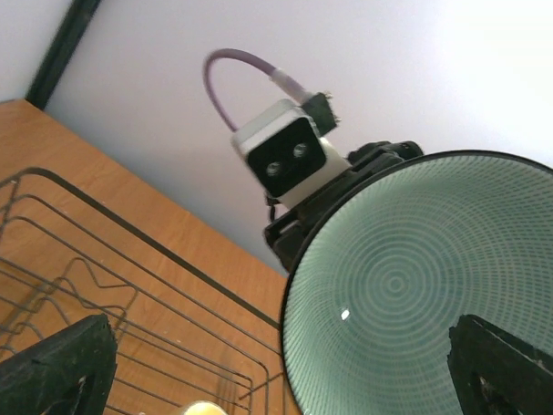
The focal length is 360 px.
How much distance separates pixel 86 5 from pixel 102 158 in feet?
0.888

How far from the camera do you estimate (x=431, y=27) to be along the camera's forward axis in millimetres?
643

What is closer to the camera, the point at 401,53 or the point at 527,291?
the point at 527,291

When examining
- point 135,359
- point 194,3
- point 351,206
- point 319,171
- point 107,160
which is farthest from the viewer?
point 107,160

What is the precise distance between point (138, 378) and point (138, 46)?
1.883 feet

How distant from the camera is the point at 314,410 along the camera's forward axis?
0.117 meters

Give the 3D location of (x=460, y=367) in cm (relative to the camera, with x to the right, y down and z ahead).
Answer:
(4.6, 4.0, 8.8)

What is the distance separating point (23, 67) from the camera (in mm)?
620

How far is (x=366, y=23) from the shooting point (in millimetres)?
645

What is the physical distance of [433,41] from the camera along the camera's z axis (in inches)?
25.72

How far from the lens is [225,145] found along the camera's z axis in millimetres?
750

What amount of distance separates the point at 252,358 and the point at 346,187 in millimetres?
447

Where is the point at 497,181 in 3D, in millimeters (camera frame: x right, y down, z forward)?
(76, -9, 120)

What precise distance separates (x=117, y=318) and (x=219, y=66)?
483mm

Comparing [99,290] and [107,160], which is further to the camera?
[107,160]

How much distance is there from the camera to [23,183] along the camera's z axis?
51.5 centimetres

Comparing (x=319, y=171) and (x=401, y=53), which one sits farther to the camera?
(x=401, y=53)

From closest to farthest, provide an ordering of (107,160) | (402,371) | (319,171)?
(402,371), (319,171), (107,160)

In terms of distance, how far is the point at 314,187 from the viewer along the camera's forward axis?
21.6 centimetres

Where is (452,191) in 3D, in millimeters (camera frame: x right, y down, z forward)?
(65, -6, 131)

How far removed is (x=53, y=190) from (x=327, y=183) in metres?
0.497

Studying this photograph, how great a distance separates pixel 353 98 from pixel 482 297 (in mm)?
615

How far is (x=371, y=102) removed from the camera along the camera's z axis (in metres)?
0.706
